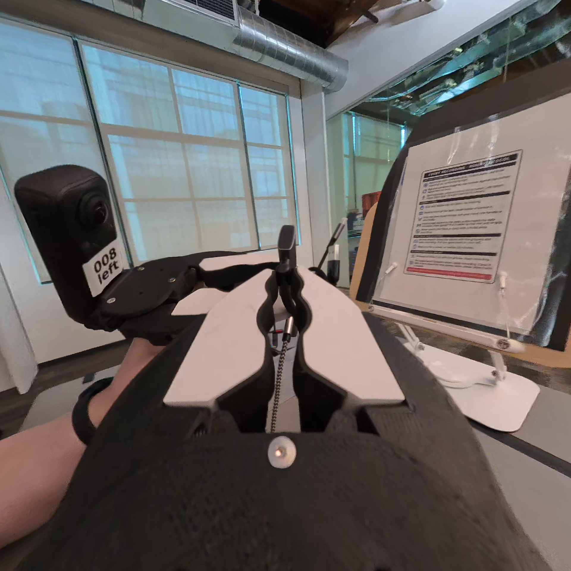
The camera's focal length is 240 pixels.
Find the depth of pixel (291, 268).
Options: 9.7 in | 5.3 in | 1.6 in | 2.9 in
5.3 in
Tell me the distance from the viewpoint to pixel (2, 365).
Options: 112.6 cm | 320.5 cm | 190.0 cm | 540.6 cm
190.0 cm
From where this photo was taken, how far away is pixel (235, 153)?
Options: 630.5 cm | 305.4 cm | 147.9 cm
305.4 cm
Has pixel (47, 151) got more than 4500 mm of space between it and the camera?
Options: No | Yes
No
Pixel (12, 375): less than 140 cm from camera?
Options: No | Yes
No
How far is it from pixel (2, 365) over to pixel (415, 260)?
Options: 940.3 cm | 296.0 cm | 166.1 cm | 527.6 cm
296.0 cm
